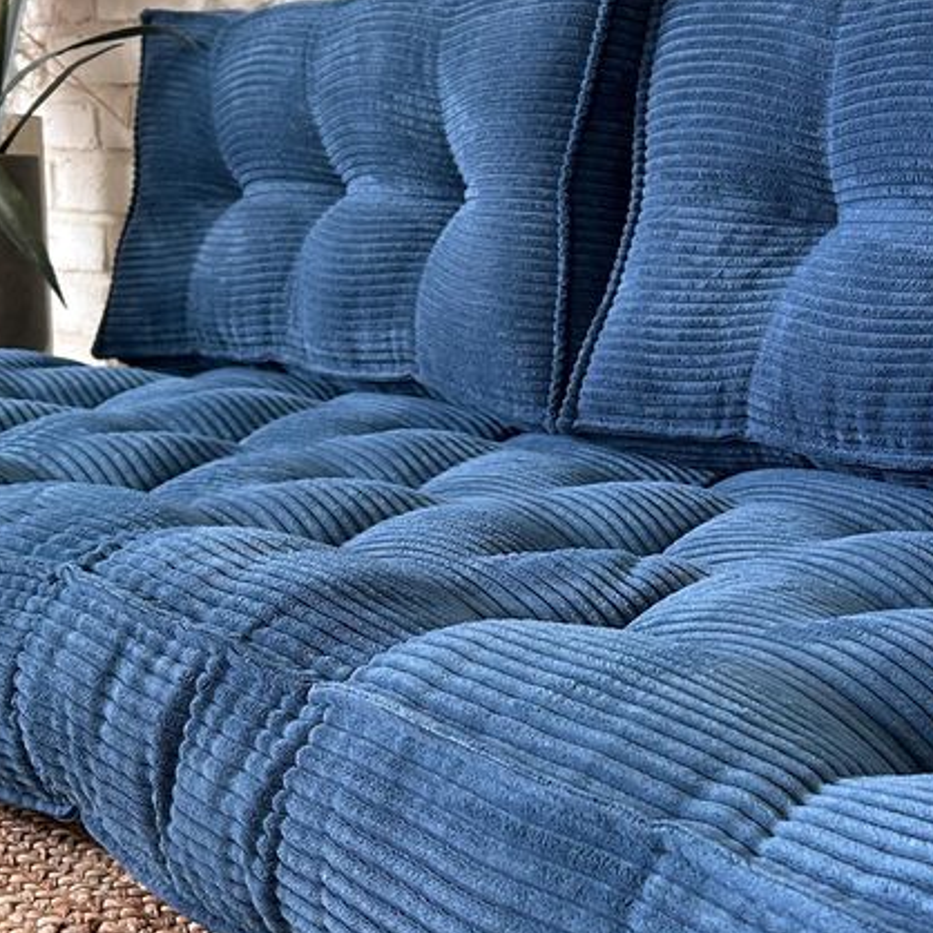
- For this image, determine the depth of the blue backrest cushion at <387, 181>. In feet, please. A rough figure will do.
- 7 feet
- I'm wondering whether the blue backrest cushion at <387, 181> is less wide than 4 feet.
- Yep
